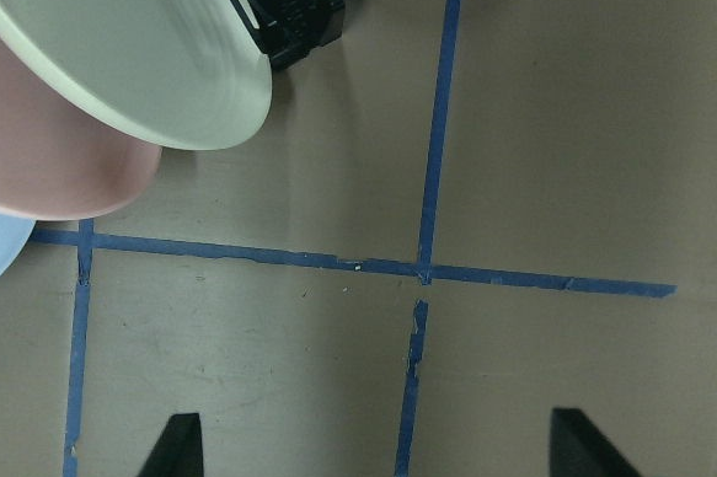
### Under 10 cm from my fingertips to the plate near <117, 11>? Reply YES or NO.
NO

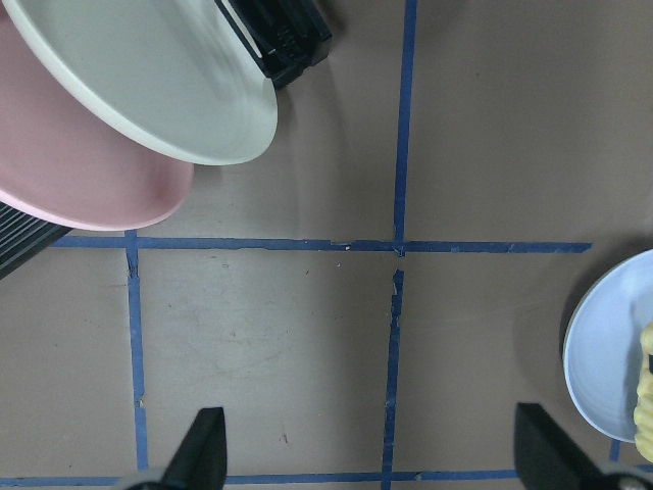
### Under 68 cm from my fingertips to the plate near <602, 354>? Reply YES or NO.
YES

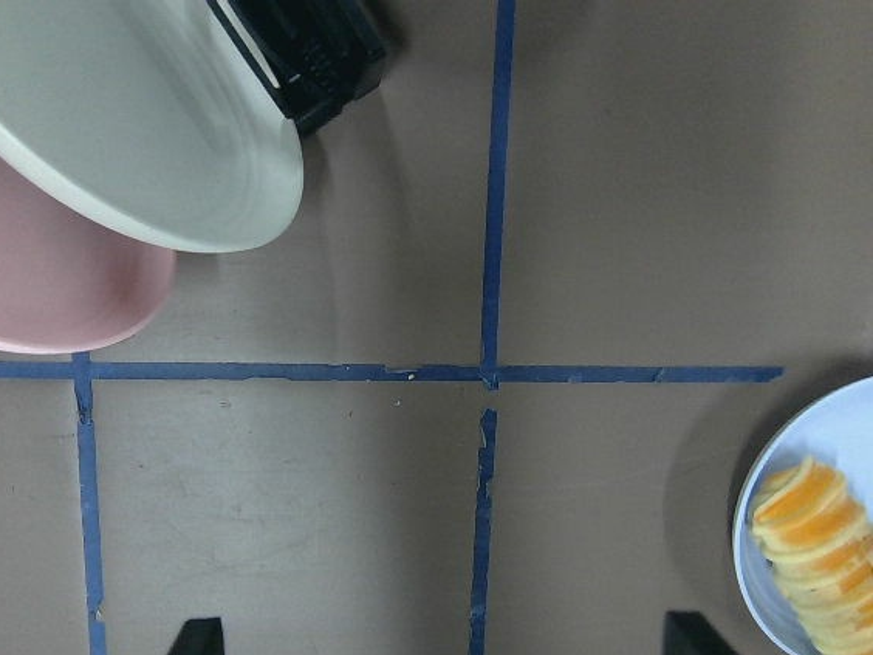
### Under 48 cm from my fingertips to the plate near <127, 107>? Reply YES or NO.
YES

